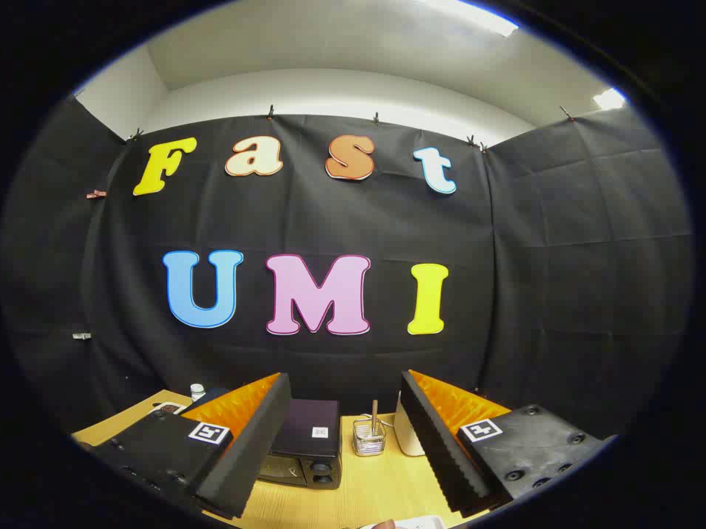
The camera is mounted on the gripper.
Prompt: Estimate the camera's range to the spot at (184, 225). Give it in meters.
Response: 0.726 metres.

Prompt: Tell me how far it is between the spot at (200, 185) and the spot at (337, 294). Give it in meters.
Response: 0.714 metres.

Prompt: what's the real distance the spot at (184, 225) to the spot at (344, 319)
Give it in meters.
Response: 0.714 metres.

